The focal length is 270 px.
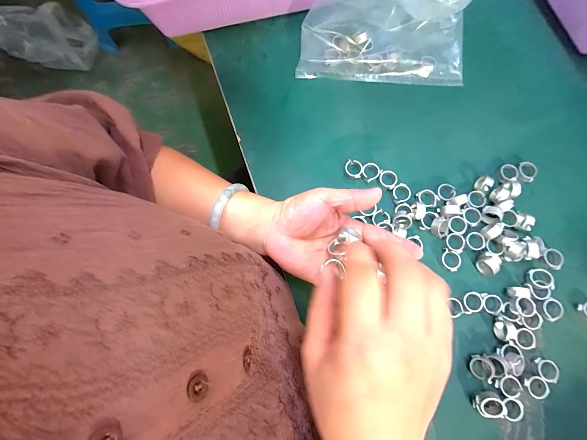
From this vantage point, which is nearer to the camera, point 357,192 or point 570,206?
point 357,192

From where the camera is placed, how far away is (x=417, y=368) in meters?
0.135

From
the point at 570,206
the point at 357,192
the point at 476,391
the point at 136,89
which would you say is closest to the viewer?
the point at 357,192

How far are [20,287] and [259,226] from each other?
16.7 cm

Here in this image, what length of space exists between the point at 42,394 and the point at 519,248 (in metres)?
0.392

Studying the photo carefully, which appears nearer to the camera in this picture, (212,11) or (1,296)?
(1,296)

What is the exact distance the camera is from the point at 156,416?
13.4cm

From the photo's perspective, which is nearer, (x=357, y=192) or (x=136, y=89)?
(x=357, y=192)

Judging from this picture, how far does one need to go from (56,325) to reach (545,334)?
0.424 meters

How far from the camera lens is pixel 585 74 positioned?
1.186 feet

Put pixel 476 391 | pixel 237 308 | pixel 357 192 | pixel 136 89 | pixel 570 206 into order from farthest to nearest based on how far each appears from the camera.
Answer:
pixel 136 89 → pixel 570 206 → pixel 476 391 → pixel 357 192 → pixel 237 308

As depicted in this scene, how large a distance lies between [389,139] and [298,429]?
31.2cm

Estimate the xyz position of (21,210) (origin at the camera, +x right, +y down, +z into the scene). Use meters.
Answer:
(-0.135, -0.005, 0.136)

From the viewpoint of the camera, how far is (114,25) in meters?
1.135

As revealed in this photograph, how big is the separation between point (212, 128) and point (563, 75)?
1134 mm

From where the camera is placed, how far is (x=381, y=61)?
0.355m

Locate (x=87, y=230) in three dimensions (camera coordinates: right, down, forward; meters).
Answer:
(-0.113, 0.006, 0.151)

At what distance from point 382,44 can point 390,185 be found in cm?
20.1

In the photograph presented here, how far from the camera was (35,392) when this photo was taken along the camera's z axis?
0.114m

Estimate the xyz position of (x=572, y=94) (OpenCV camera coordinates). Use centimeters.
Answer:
(36.2, -16.3, 35.6)

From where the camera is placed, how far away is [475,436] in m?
0.275

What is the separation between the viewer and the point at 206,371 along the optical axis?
0.519 ft

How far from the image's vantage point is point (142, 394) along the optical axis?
5.32 inches
